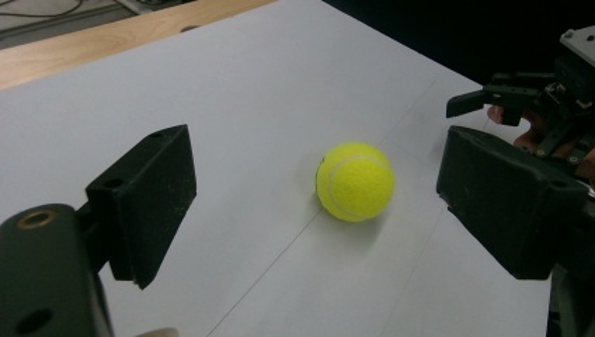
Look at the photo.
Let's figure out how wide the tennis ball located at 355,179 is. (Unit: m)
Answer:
about 0.062 meters
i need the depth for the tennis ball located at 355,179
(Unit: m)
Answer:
about 0.230 meters
